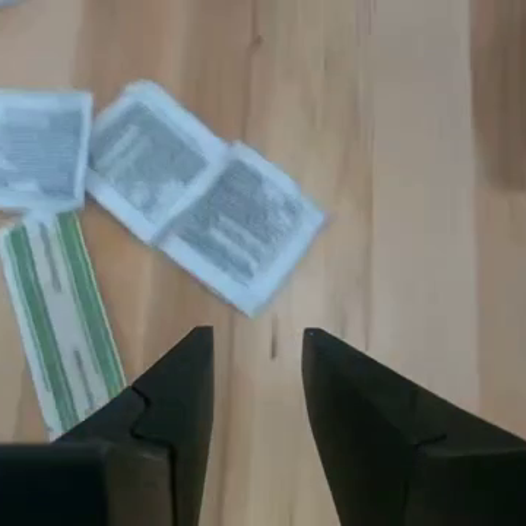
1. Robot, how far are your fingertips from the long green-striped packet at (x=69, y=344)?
From the fingertips, the distance to the long green-striped packet at (x=69, y=344) comes to 10 centimeters.
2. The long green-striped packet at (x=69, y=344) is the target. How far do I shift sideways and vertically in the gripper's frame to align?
To center the long green-striped packet at (x=69, y=344) on the tool axis, the gripper moves 7 centimeters left and 4 centimeters down.
